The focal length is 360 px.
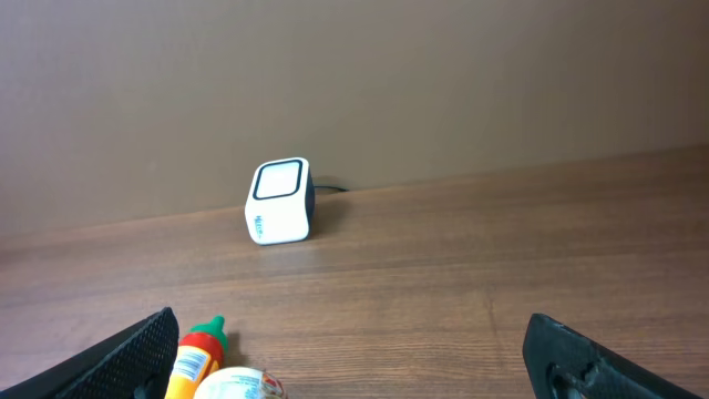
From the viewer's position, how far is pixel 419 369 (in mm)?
295

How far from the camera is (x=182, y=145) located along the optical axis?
64.1 centimetres

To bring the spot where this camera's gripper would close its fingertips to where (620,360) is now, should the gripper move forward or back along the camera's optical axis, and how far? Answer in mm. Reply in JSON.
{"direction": "back", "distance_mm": 27}

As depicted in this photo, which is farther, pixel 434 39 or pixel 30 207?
pixel 30 207

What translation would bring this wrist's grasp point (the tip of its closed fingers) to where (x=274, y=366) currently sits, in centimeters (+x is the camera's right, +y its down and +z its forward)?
(-7.0, 11.7, 22.9)

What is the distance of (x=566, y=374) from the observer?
3.02 inches

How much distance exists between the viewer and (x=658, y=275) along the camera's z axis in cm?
33.8

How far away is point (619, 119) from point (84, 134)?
0.908m

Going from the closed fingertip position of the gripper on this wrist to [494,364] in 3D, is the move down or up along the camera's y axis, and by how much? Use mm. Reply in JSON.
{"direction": "down", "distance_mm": 98}

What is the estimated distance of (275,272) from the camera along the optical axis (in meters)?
0.462

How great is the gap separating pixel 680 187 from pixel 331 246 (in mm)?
464

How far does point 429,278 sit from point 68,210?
74.7 cm

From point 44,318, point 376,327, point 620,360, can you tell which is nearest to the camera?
point 620,360

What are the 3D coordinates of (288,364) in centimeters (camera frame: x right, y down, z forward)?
(-5.7, 15.0, 32.4)

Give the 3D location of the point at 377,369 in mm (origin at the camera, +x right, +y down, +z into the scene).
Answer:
(22, 145, 302)

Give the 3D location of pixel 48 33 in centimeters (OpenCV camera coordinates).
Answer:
(-48.7, -26.4, 57.3)

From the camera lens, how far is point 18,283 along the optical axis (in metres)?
0.569

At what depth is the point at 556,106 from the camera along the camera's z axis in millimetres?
554

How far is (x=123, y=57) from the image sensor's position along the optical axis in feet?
1.899

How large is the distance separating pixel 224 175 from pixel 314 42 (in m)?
0.288

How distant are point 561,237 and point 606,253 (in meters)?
0.049

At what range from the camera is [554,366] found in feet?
0.266

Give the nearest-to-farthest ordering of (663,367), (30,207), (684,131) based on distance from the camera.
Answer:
1. (663,367)
2. (684,131)
3. (30,207)

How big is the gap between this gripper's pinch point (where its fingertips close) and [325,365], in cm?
24.8

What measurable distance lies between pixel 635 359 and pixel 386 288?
21.7cm

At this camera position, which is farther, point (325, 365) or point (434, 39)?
point (434, 39)
